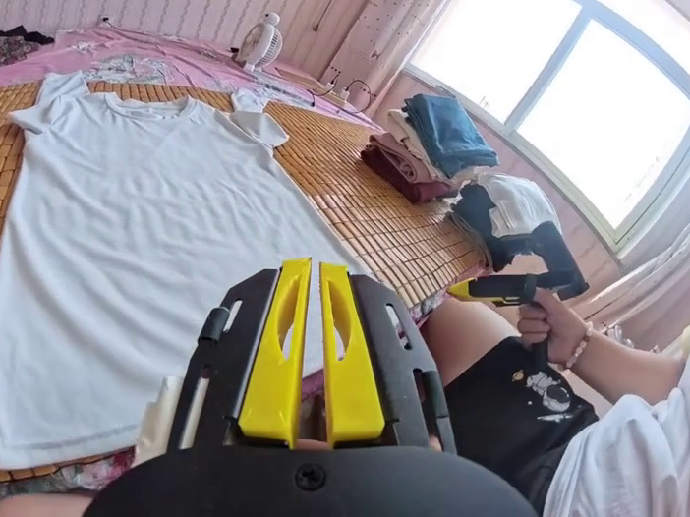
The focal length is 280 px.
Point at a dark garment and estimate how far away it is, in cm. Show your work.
Position in the image: (374, 157)
Endpoints: (361, 156), (438, 198)
Apparent span = √((438 − 361)² + (198 − 156)²) = 88 px
Physical span ≈ 32.9 cm
Distance = focal length × physical span ÷ apparent span = 280 × 32.9 ÷ 88 = 104.7 cm
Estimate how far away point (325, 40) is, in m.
2.14
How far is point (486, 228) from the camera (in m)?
0.90
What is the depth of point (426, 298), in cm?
58.9
